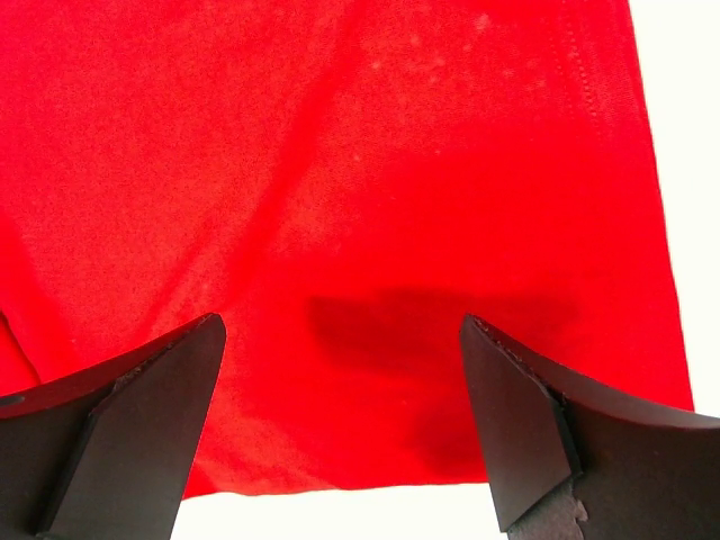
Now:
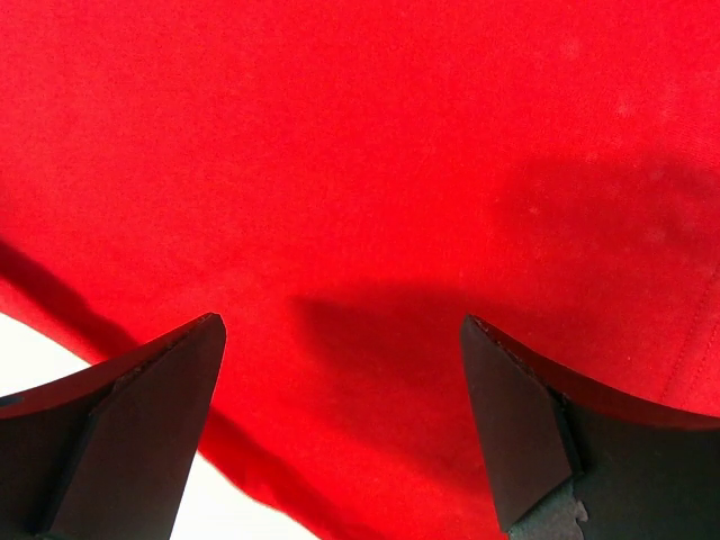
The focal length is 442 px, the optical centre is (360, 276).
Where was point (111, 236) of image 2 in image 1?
[113, 222]
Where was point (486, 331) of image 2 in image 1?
on the gripper
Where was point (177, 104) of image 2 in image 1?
[176, 72]
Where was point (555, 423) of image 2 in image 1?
on the gripper
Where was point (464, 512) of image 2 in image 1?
hidden
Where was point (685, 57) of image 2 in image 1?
out of view
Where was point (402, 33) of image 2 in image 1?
out of view
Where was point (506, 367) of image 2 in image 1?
on the gripper
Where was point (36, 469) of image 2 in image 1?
on the gripper
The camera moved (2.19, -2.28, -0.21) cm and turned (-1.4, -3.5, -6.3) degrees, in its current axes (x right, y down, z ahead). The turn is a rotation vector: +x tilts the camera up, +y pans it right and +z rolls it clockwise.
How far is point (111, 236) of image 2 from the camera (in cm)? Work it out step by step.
Match in image 1: (113, 222)
Lens distortion: small
Corrected for the turn = (113, 222) rotated by (1.4, 3.5, 6.3) degrees = (154, 188)
Shift in y = 188 - 236 = -48 px
Pixels from centre = 188 - 276 = -88 px
Depth = (focal length · move down - pixels from centre · move ahead) / shift = (442 · (-2.28) - (-88) · (-0.21)) / (-48) = (-1007.76 - 18.48) / (-48) = -1026.24 / (-48) = 21.4 cm
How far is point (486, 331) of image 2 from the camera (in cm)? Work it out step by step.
Match in image 1: it moves with the camera, so can't triangulate
Depth ≈ 12.7 cm
